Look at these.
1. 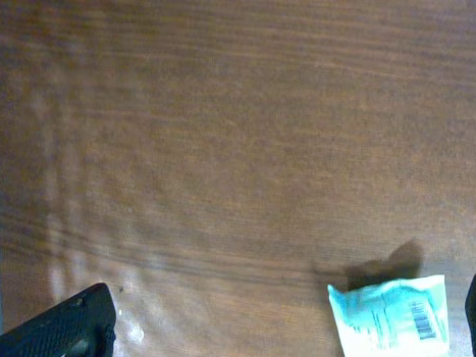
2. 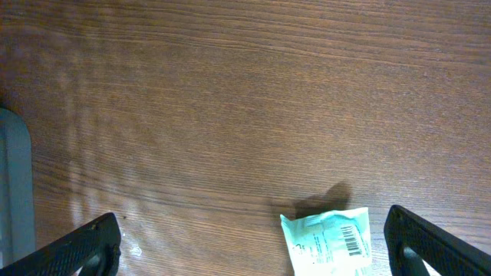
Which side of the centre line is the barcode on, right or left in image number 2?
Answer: right
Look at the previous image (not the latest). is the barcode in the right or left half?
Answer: right
